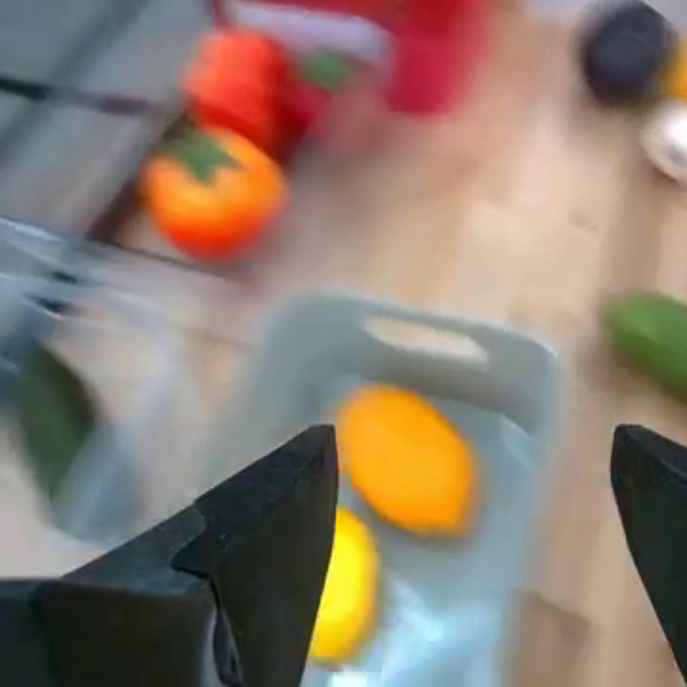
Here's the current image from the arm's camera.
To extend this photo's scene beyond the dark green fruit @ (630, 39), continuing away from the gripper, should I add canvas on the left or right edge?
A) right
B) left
A) right
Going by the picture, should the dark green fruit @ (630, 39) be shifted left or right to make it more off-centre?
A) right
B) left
A) right
